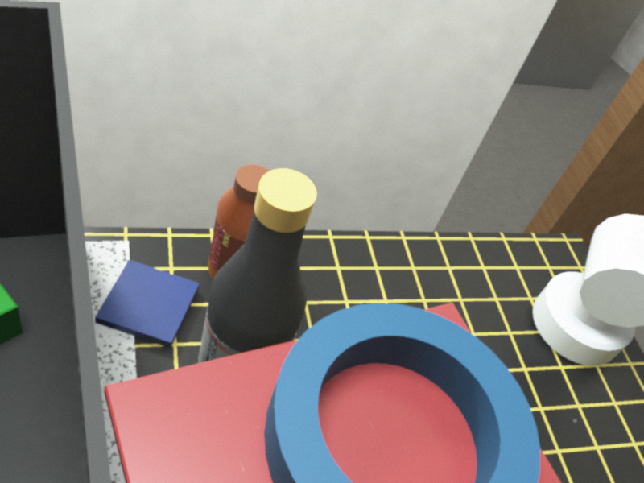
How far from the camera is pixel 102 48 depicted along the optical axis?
74.3cm

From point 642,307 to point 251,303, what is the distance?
347 mm

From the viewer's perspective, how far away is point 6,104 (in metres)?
0.46

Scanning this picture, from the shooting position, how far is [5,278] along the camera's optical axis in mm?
538

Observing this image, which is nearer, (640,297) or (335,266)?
(640,297)

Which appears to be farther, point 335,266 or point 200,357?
point 335,266

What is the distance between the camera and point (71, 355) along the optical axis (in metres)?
0.51

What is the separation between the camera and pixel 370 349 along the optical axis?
299mm

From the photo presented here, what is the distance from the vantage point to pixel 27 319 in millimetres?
519

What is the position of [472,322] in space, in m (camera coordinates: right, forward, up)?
(0.140, 0.623, -0.075)

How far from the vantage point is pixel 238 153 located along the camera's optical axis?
900 millimetres

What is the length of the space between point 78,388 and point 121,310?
0.07 meters

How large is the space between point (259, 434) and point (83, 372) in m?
0.07

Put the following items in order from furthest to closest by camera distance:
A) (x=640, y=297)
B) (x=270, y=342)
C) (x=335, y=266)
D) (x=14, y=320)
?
(x=335, y=266), (x=640, y=297), (x=14, y=320), (x=270, y=342)

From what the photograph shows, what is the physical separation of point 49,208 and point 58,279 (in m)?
0.06

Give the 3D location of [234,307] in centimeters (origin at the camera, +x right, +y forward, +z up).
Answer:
(-5.1, 39.3, -3.8)

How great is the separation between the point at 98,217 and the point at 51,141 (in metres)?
0.46

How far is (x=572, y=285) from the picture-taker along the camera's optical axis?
63.5 centimetres

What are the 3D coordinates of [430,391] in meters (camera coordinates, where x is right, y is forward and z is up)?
(0.049, 0.307, -0.068)

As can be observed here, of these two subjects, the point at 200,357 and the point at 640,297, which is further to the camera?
the point at 640,297

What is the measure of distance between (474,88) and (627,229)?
37.0 centimetres

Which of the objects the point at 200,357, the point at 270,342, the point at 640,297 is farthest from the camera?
the point at 640,297

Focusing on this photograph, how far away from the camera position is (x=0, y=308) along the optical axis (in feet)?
1.57
